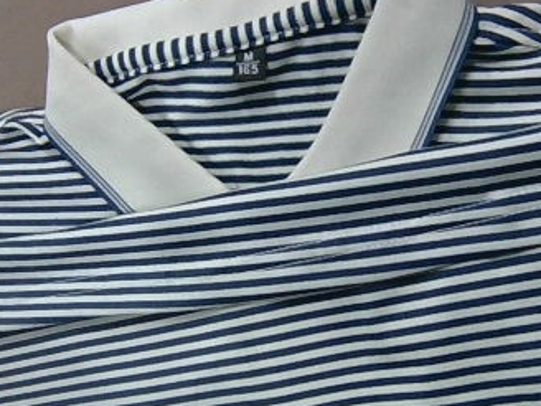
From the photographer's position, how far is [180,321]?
1.074 ft

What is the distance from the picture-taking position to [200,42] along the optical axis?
0.326 m

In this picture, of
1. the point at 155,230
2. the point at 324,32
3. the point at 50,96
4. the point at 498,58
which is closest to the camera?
the point at 498,58

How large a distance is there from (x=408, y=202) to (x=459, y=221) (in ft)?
0.068

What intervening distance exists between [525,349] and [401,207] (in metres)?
0.070

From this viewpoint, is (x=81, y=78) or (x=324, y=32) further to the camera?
(x=81, y=78)

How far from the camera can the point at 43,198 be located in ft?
1.178

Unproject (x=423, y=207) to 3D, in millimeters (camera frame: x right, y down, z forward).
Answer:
(57, 1, 282)

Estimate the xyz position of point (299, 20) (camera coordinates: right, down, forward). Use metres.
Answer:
(0.012, -0.072, 0.308)

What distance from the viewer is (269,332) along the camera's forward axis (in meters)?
0.311

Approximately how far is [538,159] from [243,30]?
130mm

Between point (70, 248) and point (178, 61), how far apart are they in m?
0.094

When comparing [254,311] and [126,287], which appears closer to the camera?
[254,311]

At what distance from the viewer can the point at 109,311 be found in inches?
13.22

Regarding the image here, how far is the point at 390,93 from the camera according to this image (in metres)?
0.294

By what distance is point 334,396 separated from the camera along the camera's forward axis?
0.983 feet

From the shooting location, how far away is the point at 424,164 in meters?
0.279

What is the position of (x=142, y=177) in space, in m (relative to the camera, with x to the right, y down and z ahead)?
(-0.054, -0.010, 0.334)

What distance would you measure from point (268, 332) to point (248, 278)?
0.079ft

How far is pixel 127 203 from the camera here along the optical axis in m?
0.335

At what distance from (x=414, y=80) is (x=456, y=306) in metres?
0.087

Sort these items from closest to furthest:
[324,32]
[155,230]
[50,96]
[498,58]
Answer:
[498,58], [324,32], [155,230], [50,96]

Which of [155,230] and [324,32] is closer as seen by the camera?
[324,32]
